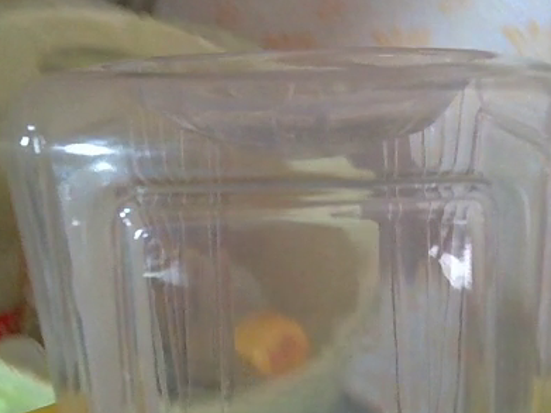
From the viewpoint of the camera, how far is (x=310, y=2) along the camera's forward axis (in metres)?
0.424

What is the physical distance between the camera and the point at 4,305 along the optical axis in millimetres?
349

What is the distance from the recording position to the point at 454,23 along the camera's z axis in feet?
1.246

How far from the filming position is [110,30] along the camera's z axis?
0.366 meters

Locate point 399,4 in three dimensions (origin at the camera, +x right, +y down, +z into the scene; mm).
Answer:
(90, -146, 392)

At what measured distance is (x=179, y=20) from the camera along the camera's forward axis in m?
0.489

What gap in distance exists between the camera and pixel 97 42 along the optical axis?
371 millimetres

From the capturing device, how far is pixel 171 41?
0.385 m

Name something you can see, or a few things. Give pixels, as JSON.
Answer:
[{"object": "orange cap", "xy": [274, 344]}]

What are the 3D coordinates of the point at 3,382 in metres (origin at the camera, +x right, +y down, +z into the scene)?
(-0.099, 0.064, 0.209)

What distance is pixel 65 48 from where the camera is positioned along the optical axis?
362 millimetres
